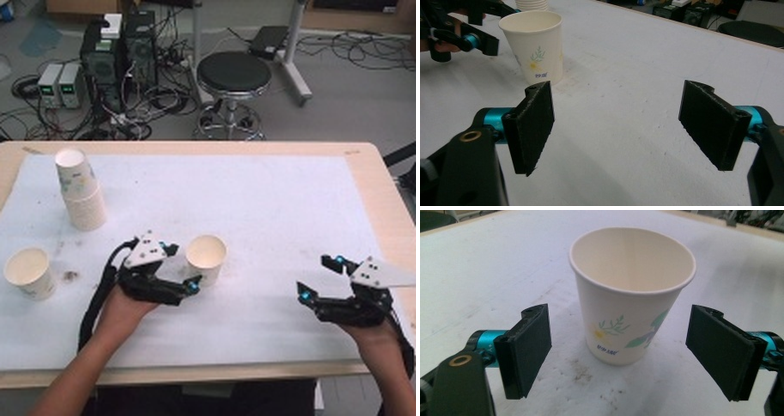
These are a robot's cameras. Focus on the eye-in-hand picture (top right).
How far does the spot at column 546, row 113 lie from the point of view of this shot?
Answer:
10.7 centimeters
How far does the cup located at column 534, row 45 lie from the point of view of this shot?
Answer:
20.8 centimeters
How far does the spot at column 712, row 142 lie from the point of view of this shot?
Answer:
8.4 centimeters
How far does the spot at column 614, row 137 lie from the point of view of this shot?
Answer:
19.4 centimeters
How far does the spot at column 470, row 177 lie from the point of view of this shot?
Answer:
5.1 centimeters
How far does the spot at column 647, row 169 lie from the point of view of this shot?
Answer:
16.9 centimeters
